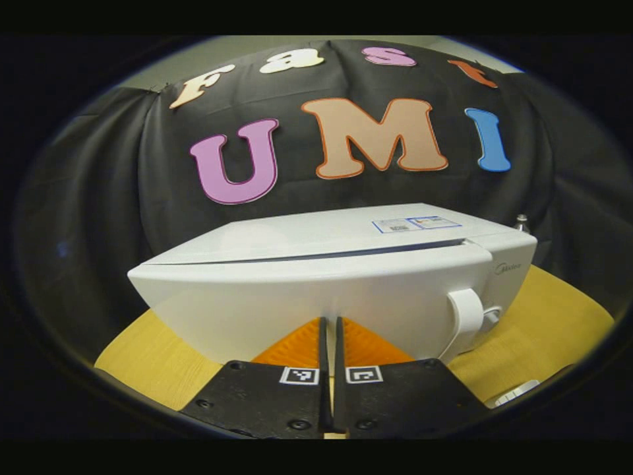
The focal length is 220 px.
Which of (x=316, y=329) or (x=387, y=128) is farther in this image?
(x=387, y=128)

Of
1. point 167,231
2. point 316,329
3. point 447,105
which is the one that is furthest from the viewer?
point 167,231

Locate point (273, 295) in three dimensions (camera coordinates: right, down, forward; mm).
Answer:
(-29, 44, 132)

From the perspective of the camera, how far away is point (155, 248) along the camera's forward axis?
0.611 metres

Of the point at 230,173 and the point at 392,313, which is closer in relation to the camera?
the point at 392,313

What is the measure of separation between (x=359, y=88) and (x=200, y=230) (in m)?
0.665

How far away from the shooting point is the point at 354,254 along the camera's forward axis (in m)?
0.150

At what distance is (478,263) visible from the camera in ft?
0.361

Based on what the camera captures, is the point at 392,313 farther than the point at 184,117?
No

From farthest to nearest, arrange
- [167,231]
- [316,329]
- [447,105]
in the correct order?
1. [167,231]
2. [447,105]
3. [316,329]

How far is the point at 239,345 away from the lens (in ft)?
0.562

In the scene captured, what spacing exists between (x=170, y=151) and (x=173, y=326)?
0.640 metres

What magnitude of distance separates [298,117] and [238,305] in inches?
20.80

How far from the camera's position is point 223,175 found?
1.748ft

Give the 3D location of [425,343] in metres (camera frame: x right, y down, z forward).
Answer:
(0.094, 0.105, 0.143)

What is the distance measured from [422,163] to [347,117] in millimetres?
238

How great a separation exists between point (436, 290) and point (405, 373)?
0.075 meters

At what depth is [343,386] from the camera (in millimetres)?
62

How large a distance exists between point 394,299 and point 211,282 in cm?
12.8

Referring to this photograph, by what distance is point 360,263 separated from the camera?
0.128 m

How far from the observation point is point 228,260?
0.158m

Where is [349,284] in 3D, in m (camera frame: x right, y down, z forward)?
(0.020, 0.032, 0.123)

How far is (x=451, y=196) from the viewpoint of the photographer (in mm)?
488
